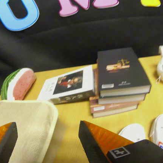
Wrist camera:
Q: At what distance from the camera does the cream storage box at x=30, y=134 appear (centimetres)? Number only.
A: 24
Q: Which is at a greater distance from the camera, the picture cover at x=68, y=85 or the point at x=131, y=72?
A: picture cover at x=68, y=85
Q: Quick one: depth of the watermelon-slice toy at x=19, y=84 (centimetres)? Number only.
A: 58
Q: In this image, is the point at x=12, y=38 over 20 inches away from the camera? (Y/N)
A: Y
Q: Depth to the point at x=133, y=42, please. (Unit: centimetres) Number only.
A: 72
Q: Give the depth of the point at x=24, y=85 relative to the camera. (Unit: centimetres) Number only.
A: 62
